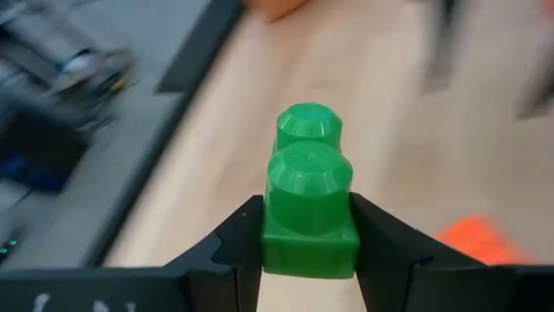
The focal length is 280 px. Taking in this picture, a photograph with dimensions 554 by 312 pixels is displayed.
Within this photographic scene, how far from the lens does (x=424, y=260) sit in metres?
0.058

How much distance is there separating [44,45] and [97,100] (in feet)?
1.919

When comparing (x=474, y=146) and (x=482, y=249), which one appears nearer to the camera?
(x=482, y=249)

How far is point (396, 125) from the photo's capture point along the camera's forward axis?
28.7cm

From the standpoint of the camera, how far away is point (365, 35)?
1.194 ft

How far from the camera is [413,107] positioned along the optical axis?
0.289 meters

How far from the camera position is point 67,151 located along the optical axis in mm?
1823

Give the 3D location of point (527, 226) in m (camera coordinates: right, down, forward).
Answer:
(0.184, 0.050, 0.206)

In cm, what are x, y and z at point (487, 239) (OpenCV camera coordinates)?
(14.7, 5.7, 19.6)

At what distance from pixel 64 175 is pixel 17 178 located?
0.235m

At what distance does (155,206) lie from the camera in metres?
0.367

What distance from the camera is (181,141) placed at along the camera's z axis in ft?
1.341

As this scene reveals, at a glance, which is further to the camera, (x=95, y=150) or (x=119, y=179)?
(x=95, y=150)

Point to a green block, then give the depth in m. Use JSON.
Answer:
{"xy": [308, 187], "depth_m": 0.078}

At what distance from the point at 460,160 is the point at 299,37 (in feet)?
0.922

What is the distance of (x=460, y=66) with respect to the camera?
0.289 metres

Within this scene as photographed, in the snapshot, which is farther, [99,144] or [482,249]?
[99,144]

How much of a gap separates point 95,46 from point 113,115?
2.584 ft
